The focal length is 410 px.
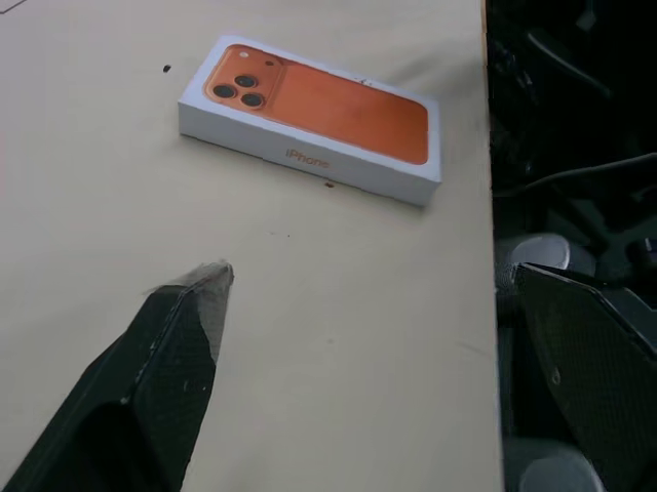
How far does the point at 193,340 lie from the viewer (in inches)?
3.01

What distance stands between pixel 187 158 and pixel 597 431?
252 mm

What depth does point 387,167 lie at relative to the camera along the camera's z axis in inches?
10.58

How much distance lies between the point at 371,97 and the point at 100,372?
0.952ft

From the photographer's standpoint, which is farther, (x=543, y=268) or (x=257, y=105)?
(x=257, y=105)

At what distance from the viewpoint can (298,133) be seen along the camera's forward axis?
0.261m

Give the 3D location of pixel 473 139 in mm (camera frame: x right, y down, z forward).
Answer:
(131, -97, 354)

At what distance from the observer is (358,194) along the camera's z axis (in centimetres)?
28.3

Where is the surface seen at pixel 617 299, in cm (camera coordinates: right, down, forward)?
(5.2, 0.9, 7.0)

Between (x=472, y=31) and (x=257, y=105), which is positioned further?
(x=472, y=31)

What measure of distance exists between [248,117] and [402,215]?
0.405 feet

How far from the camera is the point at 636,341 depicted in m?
0.063

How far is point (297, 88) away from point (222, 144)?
70 mm

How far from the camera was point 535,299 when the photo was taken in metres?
0.094

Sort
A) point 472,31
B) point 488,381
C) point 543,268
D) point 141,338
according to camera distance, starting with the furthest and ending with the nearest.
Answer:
point 472,31 > point 488,381 > point 543,268 > point 141,338

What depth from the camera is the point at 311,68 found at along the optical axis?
0.309 metres

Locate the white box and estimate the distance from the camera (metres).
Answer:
[309,163], 0.273 metres

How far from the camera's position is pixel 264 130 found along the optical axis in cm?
25.8
